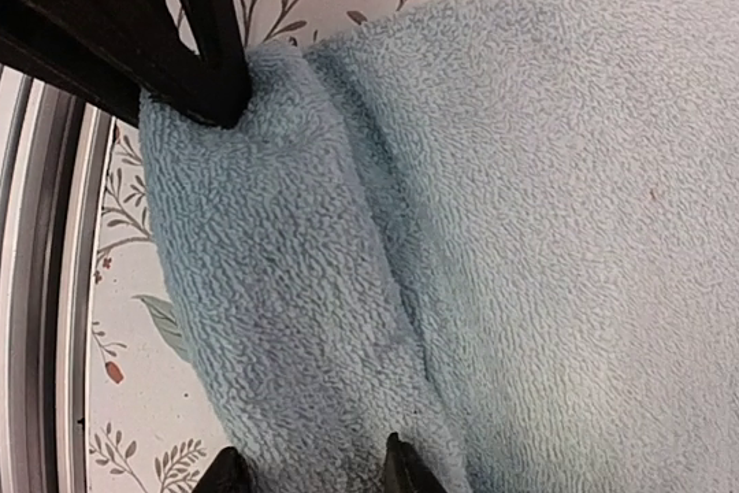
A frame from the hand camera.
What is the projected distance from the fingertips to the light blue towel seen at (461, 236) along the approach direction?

0.035 m

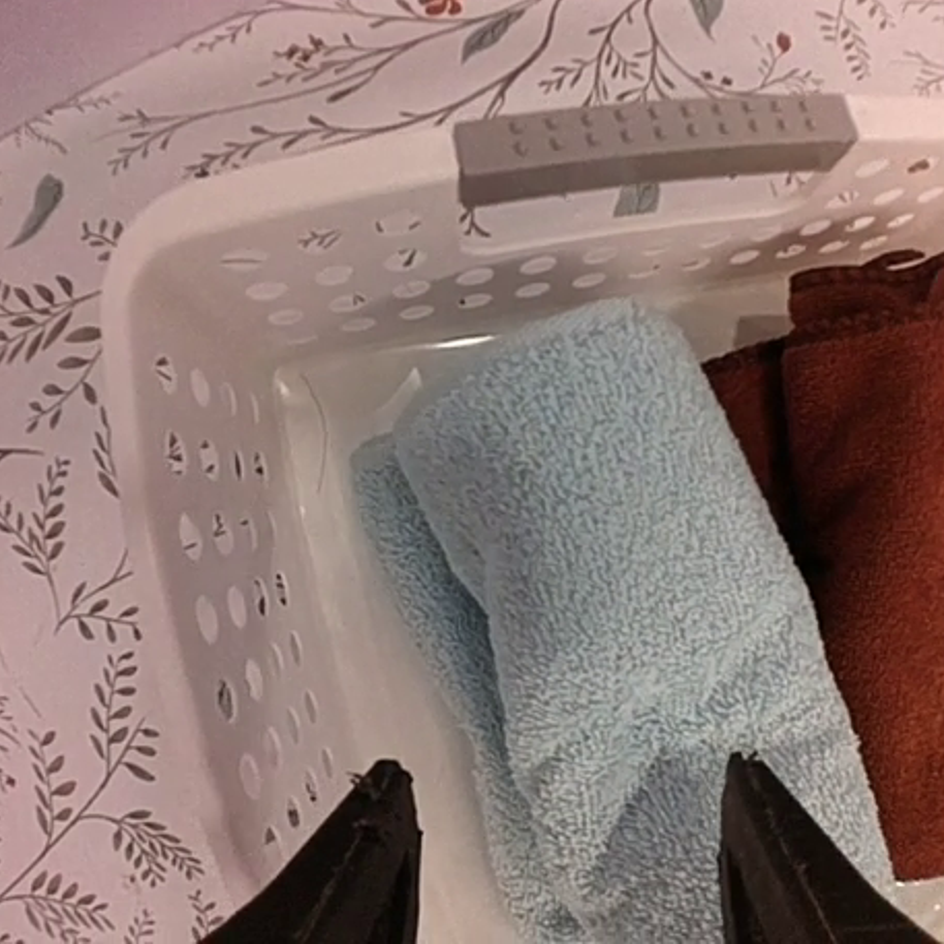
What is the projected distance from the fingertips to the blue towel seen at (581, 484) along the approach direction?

0.053 m

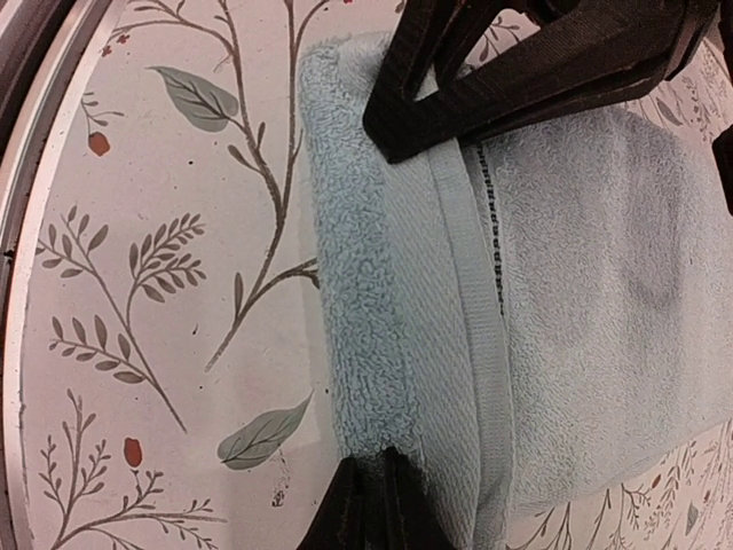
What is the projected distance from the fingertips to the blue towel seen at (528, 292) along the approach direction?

0.040 m

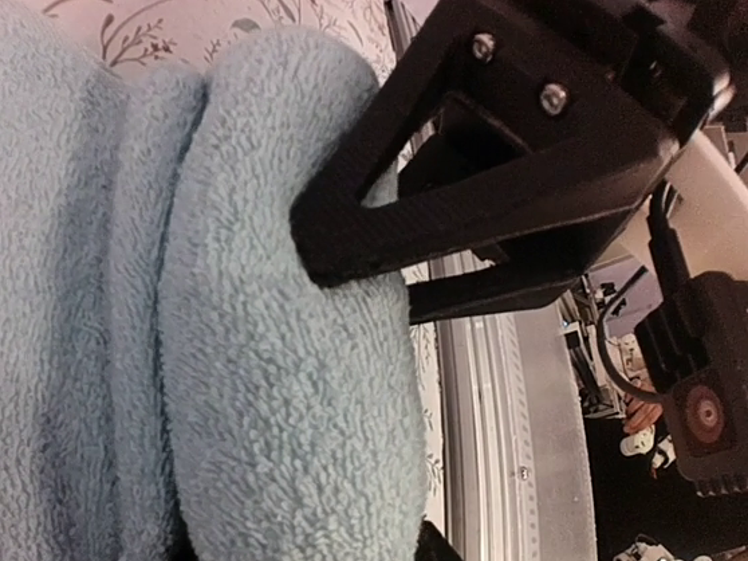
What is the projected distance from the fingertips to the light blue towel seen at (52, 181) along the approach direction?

0.031 m

